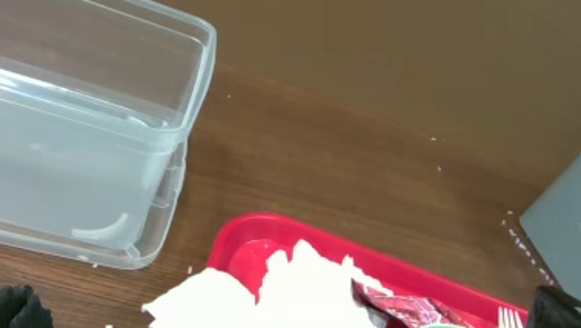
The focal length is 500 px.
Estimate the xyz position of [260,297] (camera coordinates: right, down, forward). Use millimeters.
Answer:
(-19, 85, 322)

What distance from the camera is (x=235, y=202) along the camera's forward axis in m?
0.401

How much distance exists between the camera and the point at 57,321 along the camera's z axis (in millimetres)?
264

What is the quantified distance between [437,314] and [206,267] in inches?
6.33

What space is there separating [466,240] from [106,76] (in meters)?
0.367

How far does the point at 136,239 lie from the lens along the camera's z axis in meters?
0.313

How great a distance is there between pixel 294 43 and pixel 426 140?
211mm

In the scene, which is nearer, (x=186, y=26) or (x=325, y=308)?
(x=325, y=308)

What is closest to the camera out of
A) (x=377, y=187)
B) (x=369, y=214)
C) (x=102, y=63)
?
(x=102, y=63)

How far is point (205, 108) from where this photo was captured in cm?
49.8

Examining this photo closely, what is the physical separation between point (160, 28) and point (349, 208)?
225 mm

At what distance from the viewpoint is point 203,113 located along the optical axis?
49.2 centimetres

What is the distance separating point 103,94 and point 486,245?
1.271 feet

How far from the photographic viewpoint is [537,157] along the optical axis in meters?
0.707

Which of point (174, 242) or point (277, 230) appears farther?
point (277, 230)

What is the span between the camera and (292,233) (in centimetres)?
37.7

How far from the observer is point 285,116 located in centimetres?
55.2

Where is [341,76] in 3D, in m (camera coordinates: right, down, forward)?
(0.065, -0.111, 0.626)

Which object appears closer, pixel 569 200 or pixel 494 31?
pixel 569 200

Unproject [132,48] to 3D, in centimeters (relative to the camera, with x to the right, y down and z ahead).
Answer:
(-13.2, -9.6, 41.1)

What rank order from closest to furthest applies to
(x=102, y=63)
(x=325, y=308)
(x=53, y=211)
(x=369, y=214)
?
(x=53, y=211), (x=325, y=308), (x=102, y=63), (x=369, y=214)

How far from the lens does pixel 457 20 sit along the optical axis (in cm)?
59.0

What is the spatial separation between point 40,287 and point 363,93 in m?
0.460
